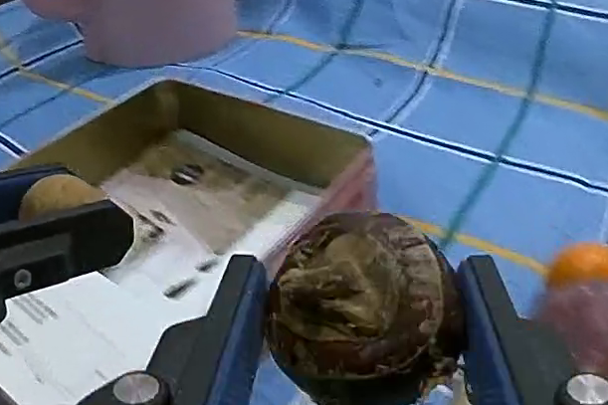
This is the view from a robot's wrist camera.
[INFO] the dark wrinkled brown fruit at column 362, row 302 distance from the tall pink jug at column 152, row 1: 40.9 centimeters.
